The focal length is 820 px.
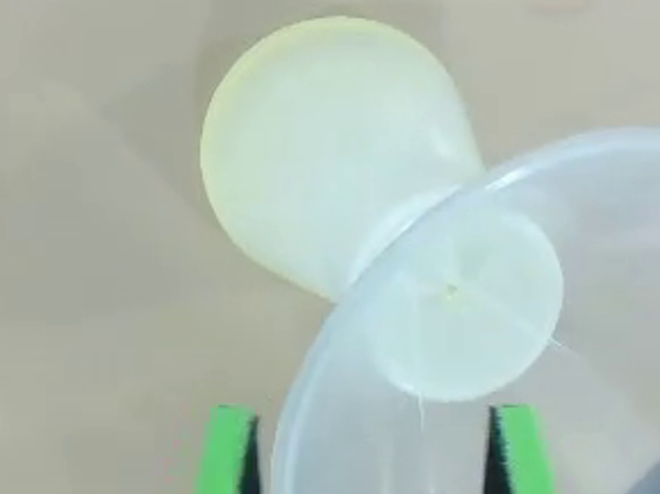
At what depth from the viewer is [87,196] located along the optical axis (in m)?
0.314

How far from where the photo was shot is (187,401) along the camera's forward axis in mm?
347

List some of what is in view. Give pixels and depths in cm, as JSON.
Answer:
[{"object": "solution", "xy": [303, 149], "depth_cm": 32.1}]

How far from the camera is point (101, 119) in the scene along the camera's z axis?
0.306 meters

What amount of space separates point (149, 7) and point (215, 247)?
0.098 metres

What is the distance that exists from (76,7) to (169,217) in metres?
0.090

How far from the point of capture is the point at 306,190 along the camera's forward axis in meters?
0.326

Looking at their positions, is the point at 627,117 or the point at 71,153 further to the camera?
the point at 627,117

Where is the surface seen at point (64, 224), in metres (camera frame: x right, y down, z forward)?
(-0.105, -0.009, 0.315)

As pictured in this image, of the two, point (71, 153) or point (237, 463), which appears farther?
point (71, 153)

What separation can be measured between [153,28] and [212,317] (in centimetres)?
11.9

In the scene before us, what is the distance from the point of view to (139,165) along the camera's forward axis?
31.3 centimetres

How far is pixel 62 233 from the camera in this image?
1.037ft

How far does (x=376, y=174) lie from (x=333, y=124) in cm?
2.7

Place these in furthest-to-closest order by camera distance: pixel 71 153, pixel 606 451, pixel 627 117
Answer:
pixel 627 117
pixel 71 153
pixel 606 451

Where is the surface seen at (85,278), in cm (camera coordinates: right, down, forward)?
(-9.9, 1.3, 32.4)

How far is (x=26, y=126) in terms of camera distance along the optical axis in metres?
0.301

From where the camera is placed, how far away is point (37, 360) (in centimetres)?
33.0
